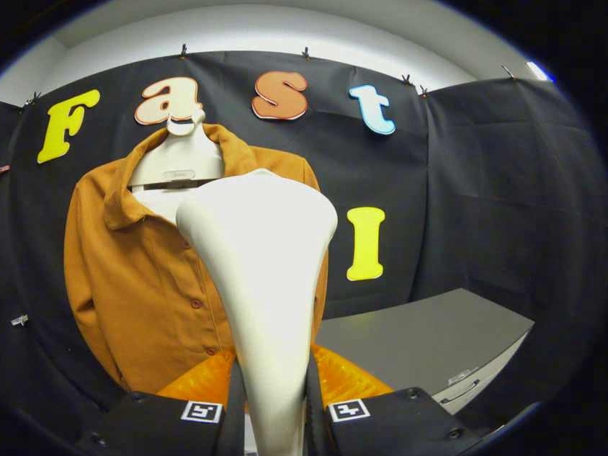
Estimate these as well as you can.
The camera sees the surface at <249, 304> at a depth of 10.0 cm.
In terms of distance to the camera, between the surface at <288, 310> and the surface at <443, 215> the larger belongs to the surface at <443, 215>.
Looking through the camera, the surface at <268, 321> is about 9.9 cm away.
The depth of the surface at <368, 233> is 90.6 cm.
